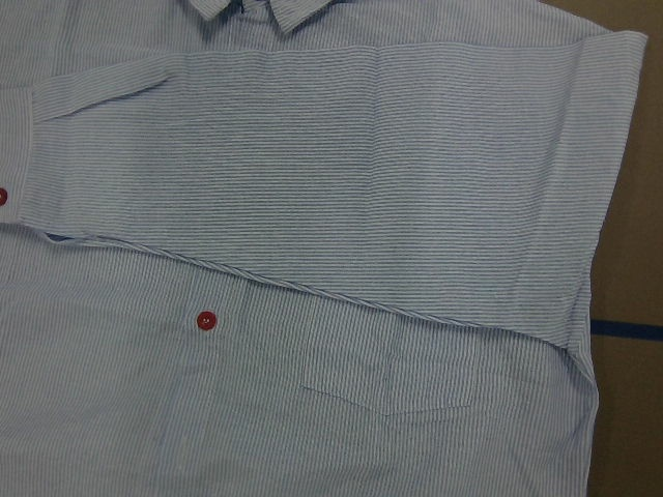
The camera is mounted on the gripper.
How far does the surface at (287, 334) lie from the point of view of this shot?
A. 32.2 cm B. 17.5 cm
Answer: A.
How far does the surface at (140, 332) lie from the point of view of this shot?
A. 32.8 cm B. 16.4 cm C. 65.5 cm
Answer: A.
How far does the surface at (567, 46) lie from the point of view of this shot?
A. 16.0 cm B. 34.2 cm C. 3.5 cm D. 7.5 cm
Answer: B.
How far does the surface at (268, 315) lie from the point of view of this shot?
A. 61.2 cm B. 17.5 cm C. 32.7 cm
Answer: C.
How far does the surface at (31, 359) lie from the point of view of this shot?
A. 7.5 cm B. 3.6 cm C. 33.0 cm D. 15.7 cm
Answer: C.
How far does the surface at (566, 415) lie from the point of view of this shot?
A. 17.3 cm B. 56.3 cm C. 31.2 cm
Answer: C.
